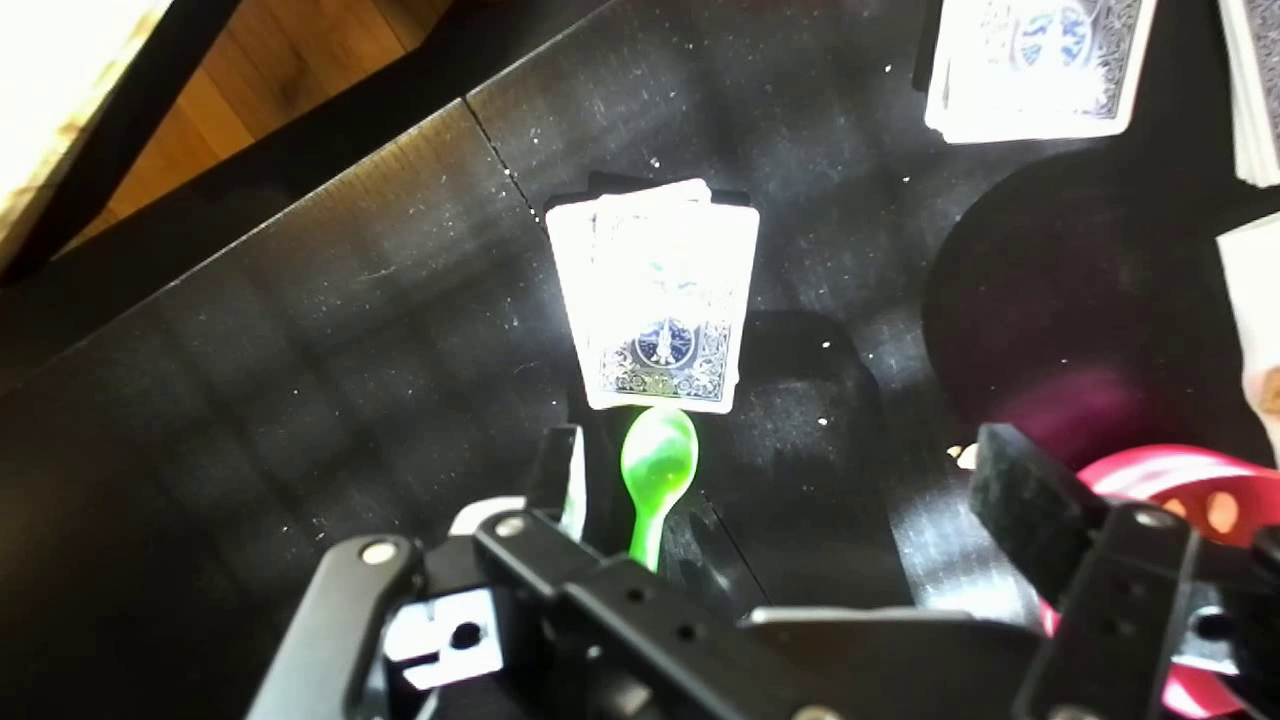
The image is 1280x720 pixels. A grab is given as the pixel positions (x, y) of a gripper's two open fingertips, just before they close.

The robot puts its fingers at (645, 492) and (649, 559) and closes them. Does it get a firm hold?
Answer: No

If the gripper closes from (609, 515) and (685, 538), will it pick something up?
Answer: Yes

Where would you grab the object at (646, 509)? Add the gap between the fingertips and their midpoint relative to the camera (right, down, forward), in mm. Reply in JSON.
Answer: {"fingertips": [[599, 460], [715, 479]], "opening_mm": 53, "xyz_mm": [5, 47, 328]}

